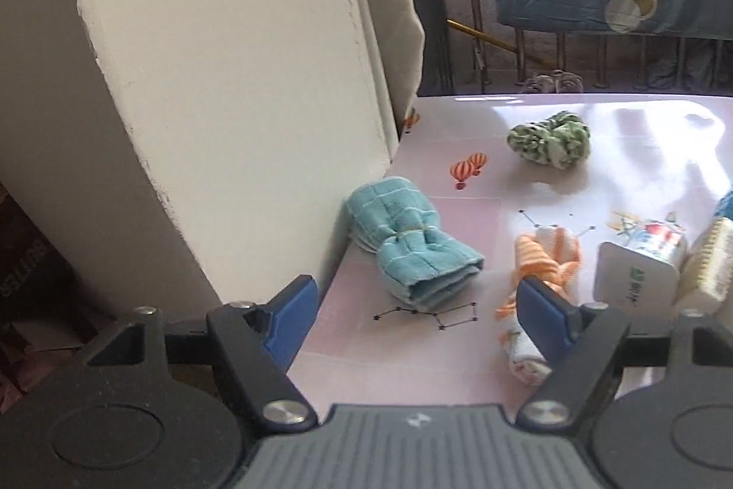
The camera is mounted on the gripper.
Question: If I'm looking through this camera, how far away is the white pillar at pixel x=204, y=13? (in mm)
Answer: Estimated at 232mm.

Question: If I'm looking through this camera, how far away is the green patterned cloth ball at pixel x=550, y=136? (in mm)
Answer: Estimated at 448mm.

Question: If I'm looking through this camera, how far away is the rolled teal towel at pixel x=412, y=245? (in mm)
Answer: Estimated at 354mm.

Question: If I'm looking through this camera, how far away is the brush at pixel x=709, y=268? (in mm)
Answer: Estimated at 238mm.

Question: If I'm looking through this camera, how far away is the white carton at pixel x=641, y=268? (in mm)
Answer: Estimated at 264mm.

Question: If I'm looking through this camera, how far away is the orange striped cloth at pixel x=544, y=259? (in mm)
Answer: Estimated at 298mm.

